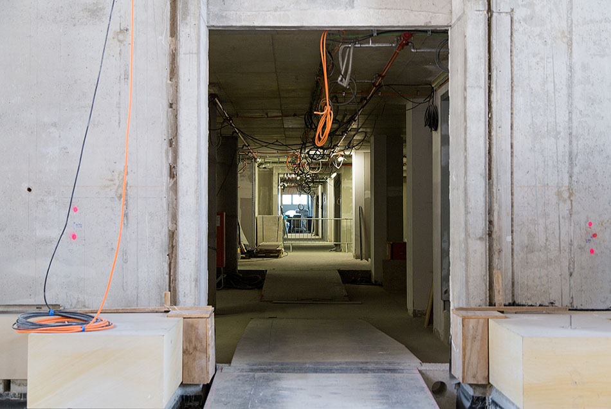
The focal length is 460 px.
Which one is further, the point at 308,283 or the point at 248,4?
the point at 308,283

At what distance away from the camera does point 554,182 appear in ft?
10.9

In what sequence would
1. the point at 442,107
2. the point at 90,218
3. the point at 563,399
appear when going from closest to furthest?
the point at 563,399
the point at 90,218
the point at 442,107

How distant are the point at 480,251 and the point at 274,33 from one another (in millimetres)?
3009

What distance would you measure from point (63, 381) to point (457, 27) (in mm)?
3413

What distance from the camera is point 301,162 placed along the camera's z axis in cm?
1416

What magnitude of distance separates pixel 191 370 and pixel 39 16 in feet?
8.84

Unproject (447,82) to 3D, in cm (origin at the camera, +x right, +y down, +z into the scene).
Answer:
(170, -146, 550)

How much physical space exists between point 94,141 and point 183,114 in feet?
2.20

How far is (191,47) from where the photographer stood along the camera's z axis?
10.7ft

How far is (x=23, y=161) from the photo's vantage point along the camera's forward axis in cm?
327

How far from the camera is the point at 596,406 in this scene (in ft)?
7.98

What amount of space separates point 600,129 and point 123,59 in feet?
11.4

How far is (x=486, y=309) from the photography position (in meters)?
3.17

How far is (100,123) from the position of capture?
3277mm

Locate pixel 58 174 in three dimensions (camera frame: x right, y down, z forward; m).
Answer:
(-1.75, -0.21, 3.27)

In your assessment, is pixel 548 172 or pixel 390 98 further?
pixel 390 98

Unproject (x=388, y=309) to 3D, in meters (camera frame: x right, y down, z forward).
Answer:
(1.40, 1.76, 7.76)

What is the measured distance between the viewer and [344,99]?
727cm

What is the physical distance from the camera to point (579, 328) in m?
2.67

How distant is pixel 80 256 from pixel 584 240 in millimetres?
3618

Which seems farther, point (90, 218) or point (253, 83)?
point (253, 83)

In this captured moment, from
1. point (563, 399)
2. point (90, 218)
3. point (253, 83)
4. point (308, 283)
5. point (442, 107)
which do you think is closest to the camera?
point (563, 399)
